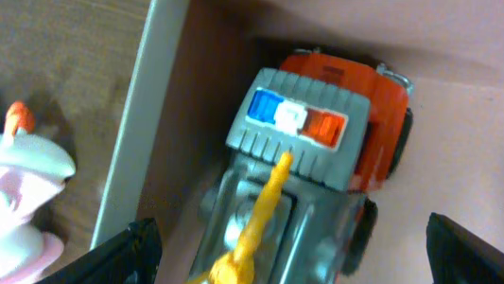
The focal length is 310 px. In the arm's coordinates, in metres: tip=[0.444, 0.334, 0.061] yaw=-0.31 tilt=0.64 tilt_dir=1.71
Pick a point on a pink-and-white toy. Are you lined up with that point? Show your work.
Pink-and-white toy: pixel (29, 166)
Going straight down, the gripper lands at: (284, 234)
Offset right in the image: about -0.178 m
Offset up in the image: about 0.019 m
Image right, in the arm's axes = (cos(yaw), sin(yaw)) = (cos(-0.31), sin(-0.31)) = (0.952, -0.305)
Image up, in the arm's axes = (-sin(yaw), cos(yaw)) = (0.305, 0.952)
Move = offset right * image right + offset up * image up = -0.178 * (0.952, -0.305) + 0.019 * (0.305, 0.952) = (-0.164, 0.072) m
Goal = tip + move = (0.444, 0.334) + (-0.164, 0.072) = (0.280, 0.406) m
Distance to move = sqrt((-0.164)^2 + 0.072^2) = 0.179 m
Lined up (within 0.02 m)? 0.179 >= 0.02, so no
